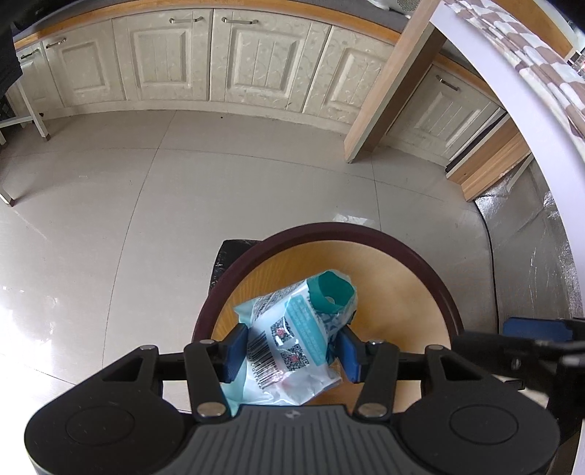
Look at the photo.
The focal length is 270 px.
The distance from the crinkled plastic packet at x=288, y=335 to the round bin at x=365, y=234 is 144 millimeters.
From the viewpoint of this photo, the round bin at x=365, y=234 is 239 millimeters away.
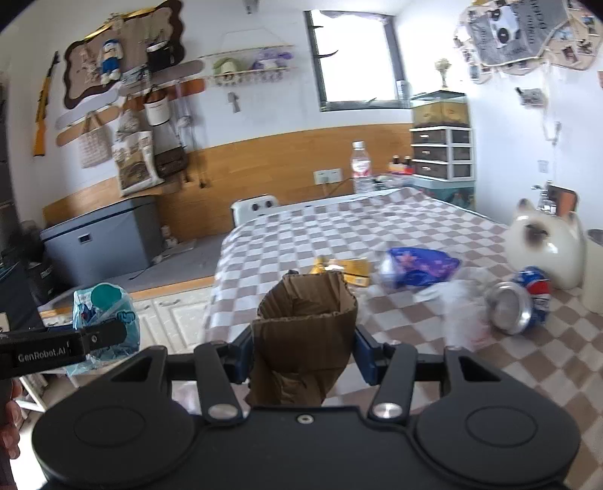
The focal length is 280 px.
The distance from the checkered table at x=339, y=230 to pixel x=263, y=128 is 1149 millimeters.
From the viewpoint of this photo, the checkered table at x=339, y=230 is 708 millimeters away.
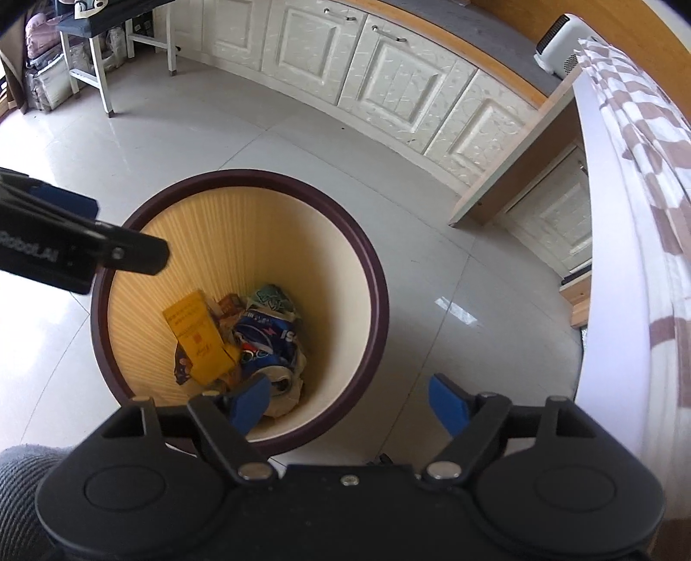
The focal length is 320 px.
The distance from the yellow carton at x=197, y=337 to the crushed blue can at x=268, y=340 is 83 millimeters.
From the viewpoint of this photo, pixel x=210, y=182 is 261 millimeters away.
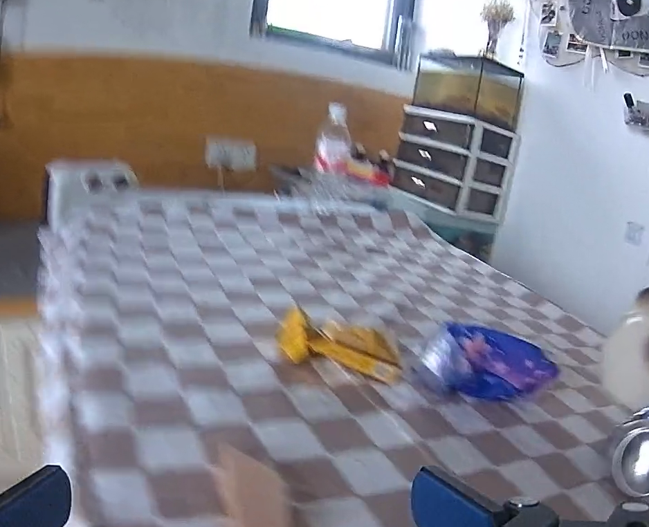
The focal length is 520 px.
The distance from the blue wrapper at x=485, y=362 to pixel x=519, y=30 is 1422 millimeters.
From the viewpoint of this photo, pixel x=388, y=151 is 1940 millimeters away.
